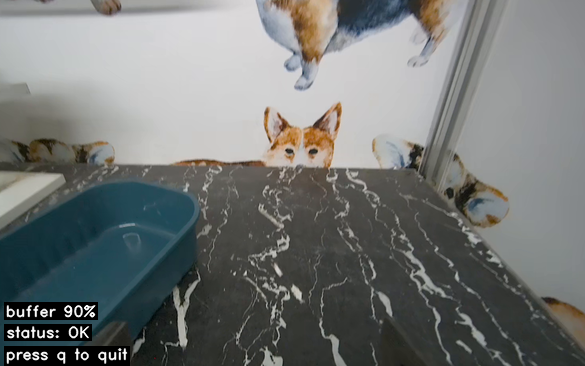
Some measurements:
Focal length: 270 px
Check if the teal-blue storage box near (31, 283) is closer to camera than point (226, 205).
yes

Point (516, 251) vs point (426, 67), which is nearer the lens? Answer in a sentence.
Between point (516, 251) and point (426, 67), the lens is nearest to point (516, 251).

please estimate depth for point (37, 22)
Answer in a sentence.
The distance between the lens and point (37, 22) is 420 mm.

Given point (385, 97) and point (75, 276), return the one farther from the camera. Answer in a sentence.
Between point (385, 97) and point (75, 276), the greater distance from the camera belongs to point (385, 97).

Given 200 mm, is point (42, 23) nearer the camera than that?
no

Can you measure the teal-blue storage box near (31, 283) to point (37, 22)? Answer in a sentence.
Measured in 3D, the distance from the teal-blue storage box near (31, 283) to point (37, 22) is 449 mm.

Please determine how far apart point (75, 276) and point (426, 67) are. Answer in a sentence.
The straight-line distance between point (75, 276) and point (426, 67) is 588 mm.

